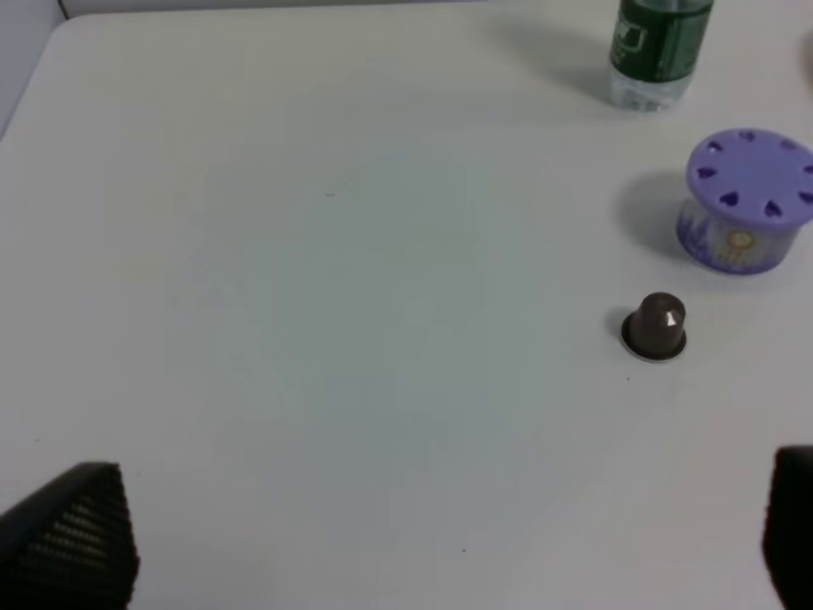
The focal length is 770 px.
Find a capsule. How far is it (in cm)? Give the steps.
Position in the image: (654, 328)
Opposite edges: (653, 294), (653, 359)
Apparent size = 359 − 294 = 65 px
Real size ≈ 3.6 cm
Depth = focal length × real size ÷ apparent size = 770 × 3.6 ÷ 65 = 42.6 cm
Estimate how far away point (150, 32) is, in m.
0.649
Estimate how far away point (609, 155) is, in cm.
53.3
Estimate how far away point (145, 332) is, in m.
0.454
